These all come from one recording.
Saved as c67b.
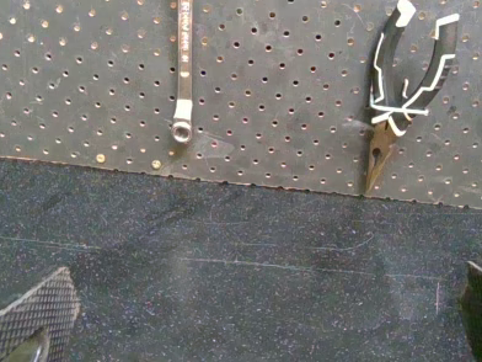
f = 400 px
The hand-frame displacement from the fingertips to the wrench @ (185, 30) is 7.2 centimeters to the left, 1.3 centimeters up and 24.3 centimeters forward.
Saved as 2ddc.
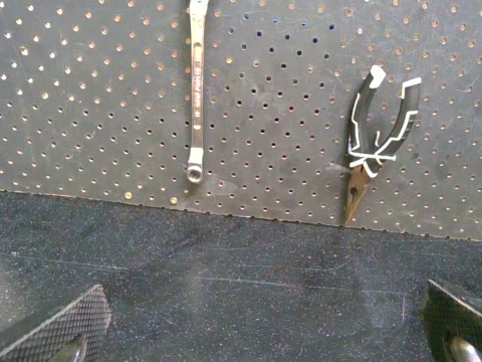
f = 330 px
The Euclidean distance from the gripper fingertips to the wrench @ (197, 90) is 25.4 centimeters.
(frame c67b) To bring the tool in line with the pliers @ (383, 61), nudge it right.
